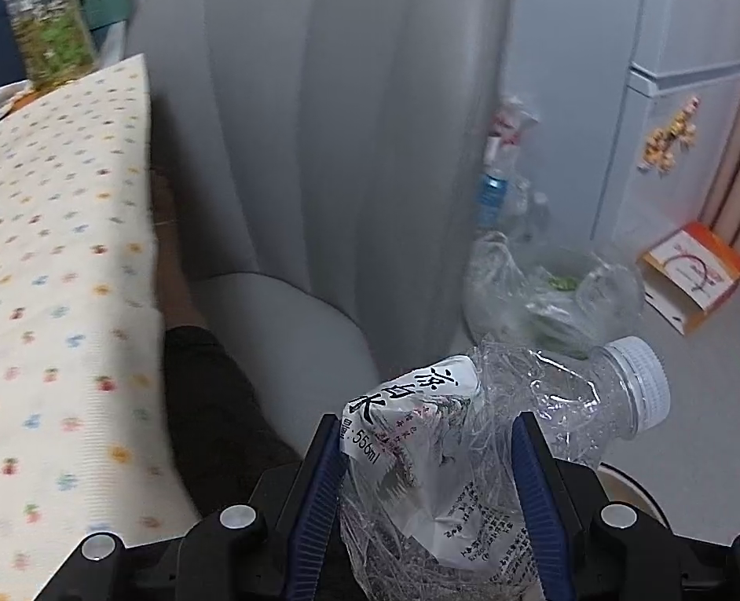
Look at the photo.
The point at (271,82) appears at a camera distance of 0.458m.
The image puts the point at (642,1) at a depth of 0.578m.
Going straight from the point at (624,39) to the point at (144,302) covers 0.818m.
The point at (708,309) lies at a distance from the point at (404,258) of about 0.951m.
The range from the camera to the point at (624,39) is 0.653m.
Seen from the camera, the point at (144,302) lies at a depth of 0.230m.
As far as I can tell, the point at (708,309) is 0.933m from the camera.
